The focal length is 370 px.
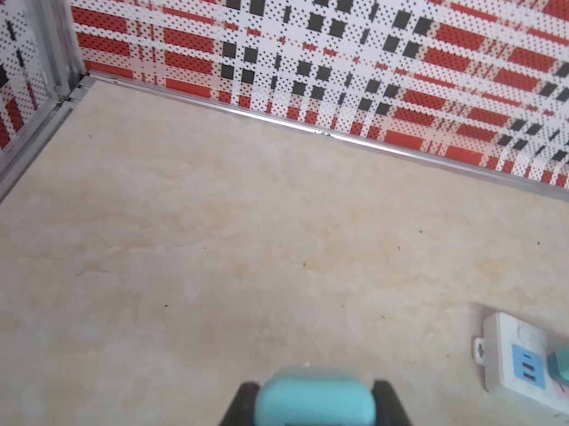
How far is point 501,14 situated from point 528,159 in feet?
0.909

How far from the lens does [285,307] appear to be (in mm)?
381

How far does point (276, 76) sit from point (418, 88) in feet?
0.716

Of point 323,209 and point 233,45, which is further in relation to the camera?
point 233,45

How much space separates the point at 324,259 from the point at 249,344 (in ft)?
0.412

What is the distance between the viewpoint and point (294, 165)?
50.6cm

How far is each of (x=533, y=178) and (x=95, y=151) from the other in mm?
704

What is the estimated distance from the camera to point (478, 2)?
0.441m

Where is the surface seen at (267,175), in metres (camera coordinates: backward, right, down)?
(-0.485, -0.019, -0.047)

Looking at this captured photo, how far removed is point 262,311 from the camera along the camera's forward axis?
0.373 meters

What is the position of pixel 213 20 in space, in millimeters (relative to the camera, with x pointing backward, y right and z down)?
(-494, -93, -244)

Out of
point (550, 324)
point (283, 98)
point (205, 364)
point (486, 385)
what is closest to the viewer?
point (205, 364)

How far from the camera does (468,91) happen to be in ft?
1.765

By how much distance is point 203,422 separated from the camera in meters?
0.310

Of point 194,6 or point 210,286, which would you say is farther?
point 194,6

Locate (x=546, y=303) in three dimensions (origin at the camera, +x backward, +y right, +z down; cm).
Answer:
(-44.8, 33.7, 10.8)

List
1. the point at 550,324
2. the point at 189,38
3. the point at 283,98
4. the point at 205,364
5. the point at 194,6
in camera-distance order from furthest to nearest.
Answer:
the point at 283,98 > the point at 189,38 > the point at 194,6 > the point at 550,324 > the point at 205,364

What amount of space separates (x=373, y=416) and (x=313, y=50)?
50.7cm

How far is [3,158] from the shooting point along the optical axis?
47.9 cm

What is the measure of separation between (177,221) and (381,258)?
0.240 meters

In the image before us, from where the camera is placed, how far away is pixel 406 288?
0.422 m

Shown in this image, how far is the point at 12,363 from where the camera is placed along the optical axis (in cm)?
31.2

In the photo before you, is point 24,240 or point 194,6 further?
point 194,6
